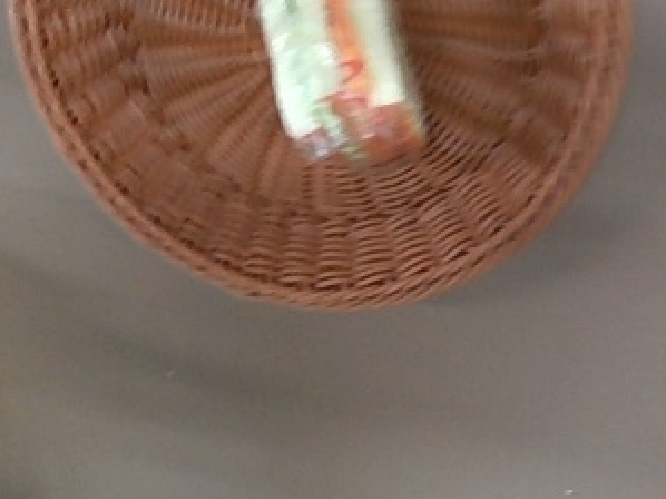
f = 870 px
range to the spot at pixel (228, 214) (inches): 19.3
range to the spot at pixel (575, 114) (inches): 16.1
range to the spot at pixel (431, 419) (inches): 21.9
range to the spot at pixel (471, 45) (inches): 17.3
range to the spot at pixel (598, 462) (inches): 21.4
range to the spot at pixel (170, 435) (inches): 23.9
